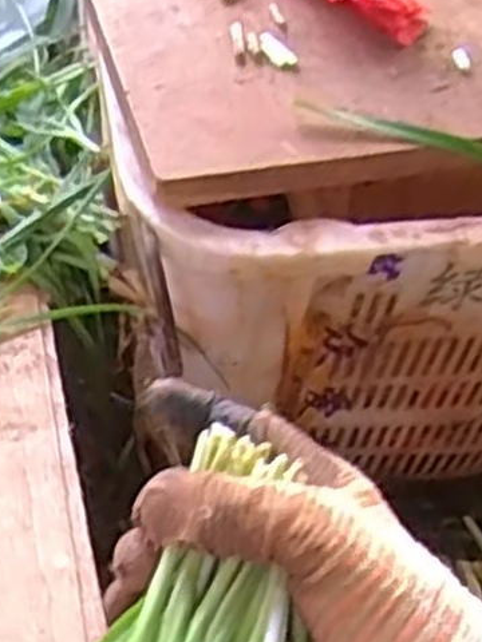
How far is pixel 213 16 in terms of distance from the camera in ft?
2.136

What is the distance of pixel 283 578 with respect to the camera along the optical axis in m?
0.325

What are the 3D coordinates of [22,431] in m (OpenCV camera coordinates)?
(-0.126, 0.063, 0.571)

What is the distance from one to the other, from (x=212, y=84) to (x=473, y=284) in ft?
0.646

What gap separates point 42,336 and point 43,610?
18.0cm

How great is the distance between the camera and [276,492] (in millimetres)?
319

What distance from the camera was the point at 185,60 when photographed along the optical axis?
62.1 cm

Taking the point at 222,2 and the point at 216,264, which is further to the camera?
the point at 222,2

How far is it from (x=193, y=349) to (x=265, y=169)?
0.444 ft

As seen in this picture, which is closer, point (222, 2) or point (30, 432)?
point (30, 432)

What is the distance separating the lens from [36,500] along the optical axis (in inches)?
21.45

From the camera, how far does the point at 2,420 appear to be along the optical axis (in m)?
0.574

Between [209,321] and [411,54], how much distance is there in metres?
0.200

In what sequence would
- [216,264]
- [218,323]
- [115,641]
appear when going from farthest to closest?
[218,323] > [216,264] > [115,641]

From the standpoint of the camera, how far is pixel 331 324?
64.4 cm

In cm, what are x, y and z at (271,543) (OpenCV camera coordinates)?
(0.9, 7.0, 31.4)

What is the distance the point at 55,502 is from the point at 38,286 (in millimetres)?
158

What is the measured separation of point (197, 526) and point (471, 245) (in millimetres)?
316

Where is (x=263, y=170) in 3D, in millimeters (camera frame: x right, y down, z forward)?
(11, -80, 563)

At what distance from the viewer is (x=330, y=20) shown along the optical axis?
649 mm

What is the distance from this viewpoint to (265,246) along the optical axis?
0.562 metres

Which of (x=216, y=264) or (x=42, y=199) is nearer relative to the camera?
(x=216, y=264)

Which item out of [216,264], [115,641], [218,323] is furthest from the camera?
[218,323]
